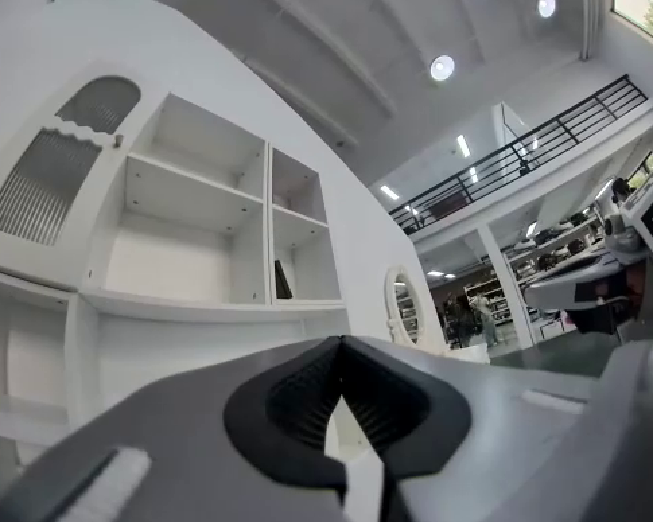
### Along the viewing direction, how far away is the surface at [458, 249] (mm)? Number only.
4826

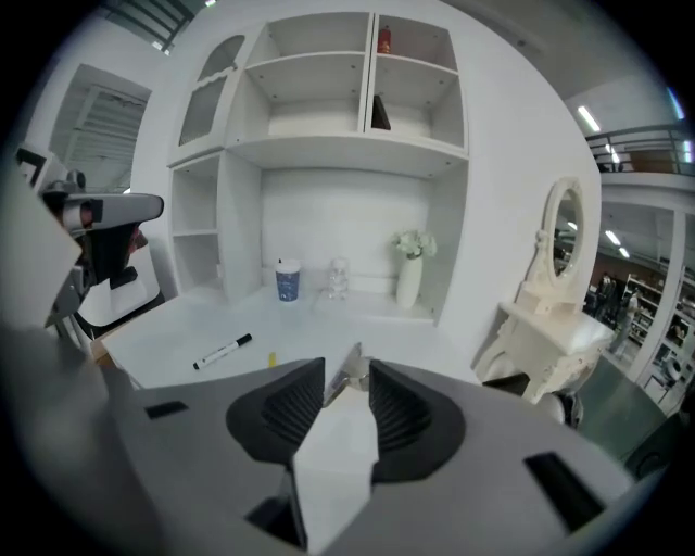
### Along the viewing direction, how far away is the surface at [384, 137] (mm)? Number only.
320

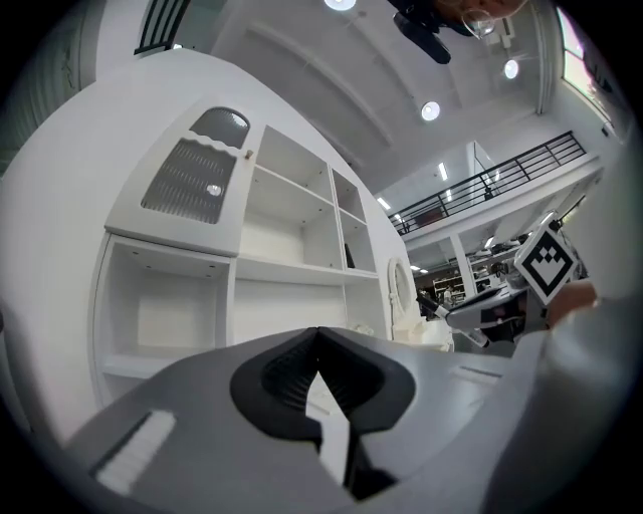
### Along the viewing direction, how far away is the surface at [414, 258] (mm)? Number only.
5180

